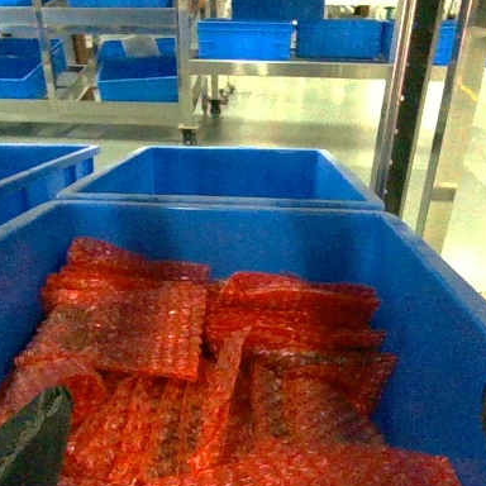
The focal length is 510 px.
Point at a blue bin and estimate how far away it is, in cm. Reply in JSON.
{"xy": [161, 174], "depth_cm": 94.5}
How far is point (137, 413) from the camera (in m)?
0.32
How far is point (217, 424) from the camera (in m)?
0.30
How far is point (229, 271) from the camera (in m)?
0.53
